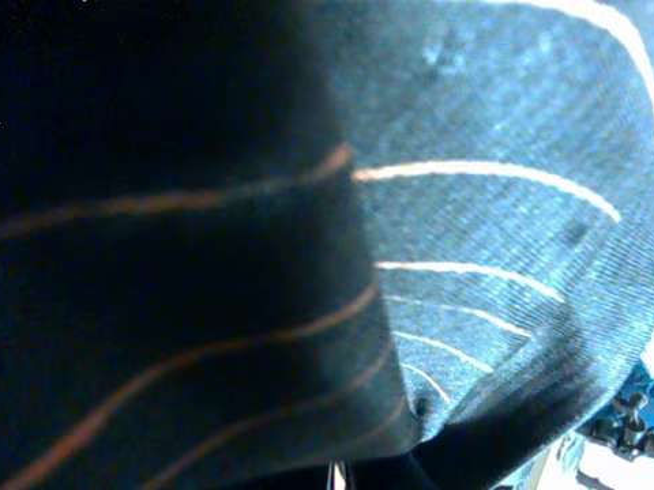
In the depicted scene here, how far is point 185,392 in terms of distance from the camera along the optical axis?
6.2 cm

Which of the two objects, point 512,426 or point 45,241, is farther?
point 512,426

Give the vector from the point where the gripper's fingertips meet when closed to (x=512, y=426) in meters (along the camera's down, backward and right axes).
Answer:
(0.007, -0.003, 0.041)

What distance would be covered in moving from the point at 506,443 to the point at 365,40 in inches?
3.55

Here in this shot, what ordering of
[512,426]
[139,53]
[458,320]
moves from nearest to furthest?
[139,53] < [458,320] < [512,426]

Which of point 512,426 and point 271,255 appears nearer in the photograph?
point 271,255

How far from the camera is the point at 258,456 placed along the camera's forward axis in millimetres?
65

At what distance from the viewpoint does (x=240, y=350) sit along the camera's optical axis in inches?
2.50

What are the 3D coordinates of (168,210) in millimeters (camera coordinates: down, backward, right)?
(-4, -55, -19)

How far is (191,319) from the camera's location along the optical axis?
6.0cm

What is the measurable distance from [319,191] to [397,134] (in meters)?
0.014

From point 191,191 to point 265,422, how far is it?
0.117 ft

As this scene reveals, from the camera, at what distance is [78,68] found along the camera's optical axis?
47mm

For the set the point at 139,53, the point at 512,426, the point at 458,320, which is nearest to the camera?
the point at 139,53

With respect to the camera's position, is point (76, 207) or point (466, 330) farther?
point (466, 330)

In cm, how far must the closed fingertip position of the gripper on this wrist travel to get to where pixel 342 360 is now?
3.2

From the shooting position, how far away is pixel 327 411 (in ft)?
0.225

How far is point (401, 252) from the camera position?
0.069 metres

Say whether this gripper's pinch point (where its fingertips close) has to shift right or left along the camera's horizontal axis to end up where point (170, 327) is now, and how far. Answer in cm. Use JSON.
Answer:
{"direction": "left", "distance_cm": 2.2}

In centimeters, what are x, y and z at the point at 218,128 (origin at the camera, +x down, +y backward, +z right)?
(-1.4, -5.4, -1.3)

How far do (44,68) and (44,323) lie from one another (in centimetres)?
2.8

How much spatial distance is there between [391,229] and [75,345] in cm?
4.5

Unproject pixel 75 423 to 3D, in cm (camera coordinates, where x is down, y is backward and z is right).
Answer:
(2.2, -5.5, -3.1)

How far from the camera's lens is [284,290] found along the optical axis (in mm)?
63

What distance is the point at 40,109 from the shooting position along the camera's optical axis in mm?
47

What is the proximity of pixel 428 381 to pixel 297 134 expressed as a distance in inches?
1.98
